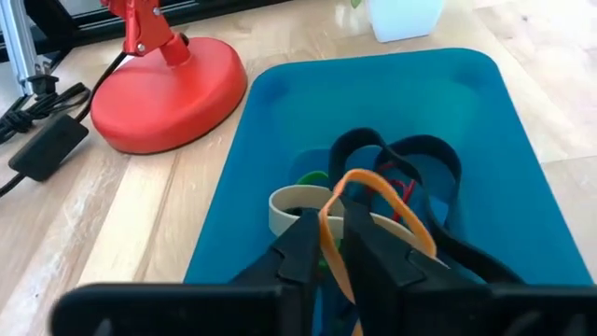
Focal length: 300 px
The lateral and vertical move bringing the gripper in line with the small potted plant at column 403, row 19 is 8.2 centimetres right and 8.9 centimetres up.
The forward distance from the fingertips along the tool axis to the small potted plant at column 403, row 19 is 20.5 centimetres.
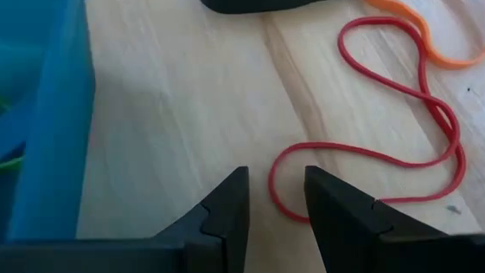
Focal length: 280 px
The lateral and vertical move bringing the gripper in line with the teal-blue bin at column 28, row 23 is 9.1 centimetres left and 5.6 centimetres up.
The forward distance from the fingertips along the tool axis to the teal-blue bin at column 28, row 23 is 1.1 centimetres.
